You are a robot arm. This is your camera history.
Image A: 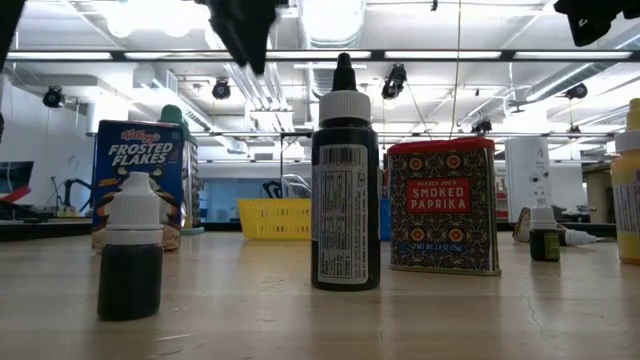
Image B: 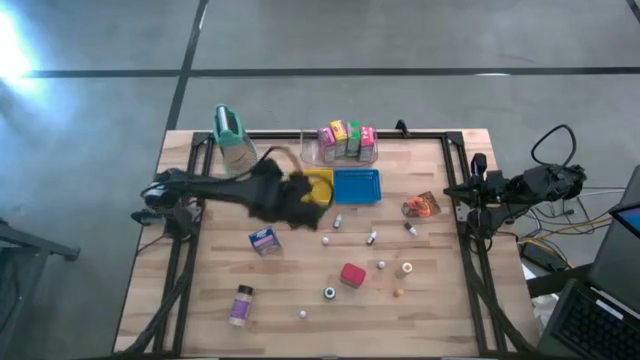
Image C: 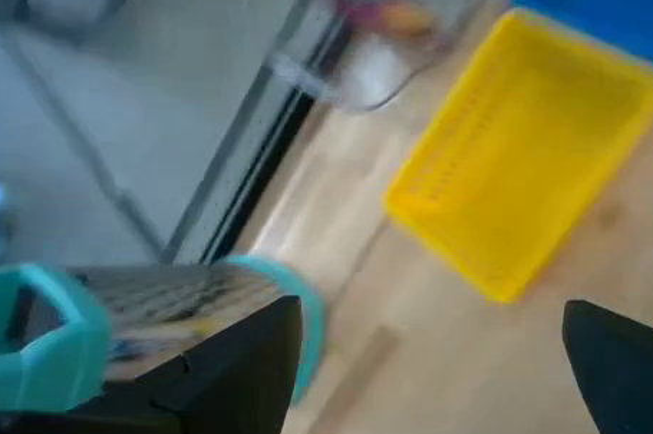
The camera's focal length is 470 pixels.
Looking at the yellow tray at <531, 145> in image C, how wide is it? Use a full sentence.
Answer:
The yellow tray at <531, 145> in image C has a width of 0.153 m.
